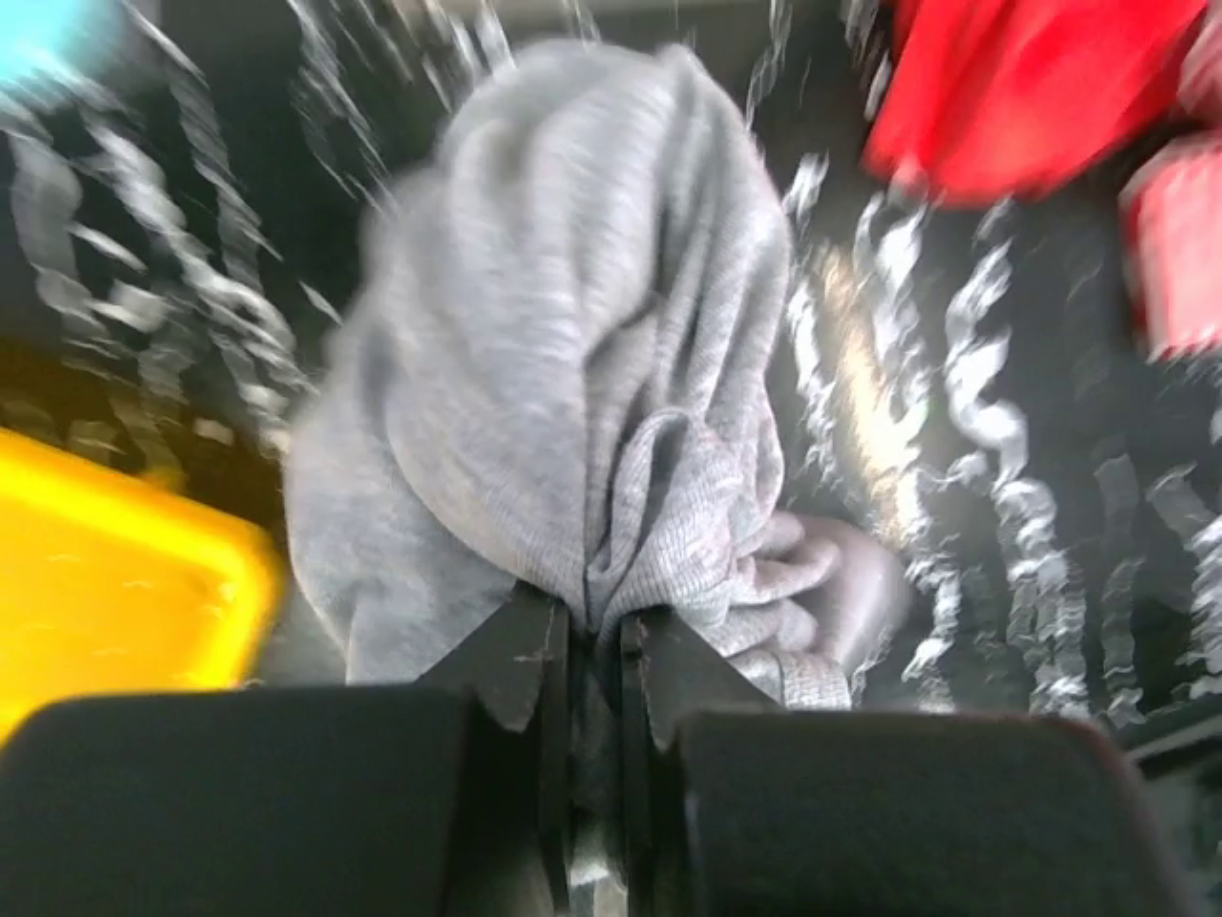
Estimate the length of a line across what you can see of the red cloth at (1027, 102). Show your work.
Real size ≈ 11.2 cm
Endpoints: (884, 102), (1173, 102)
Size in pixels = 1173 - 884 = 289 px
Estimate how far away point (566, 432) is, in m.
0.103
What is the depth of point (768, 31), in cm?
27.1
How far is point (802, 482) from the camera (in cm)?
30.8
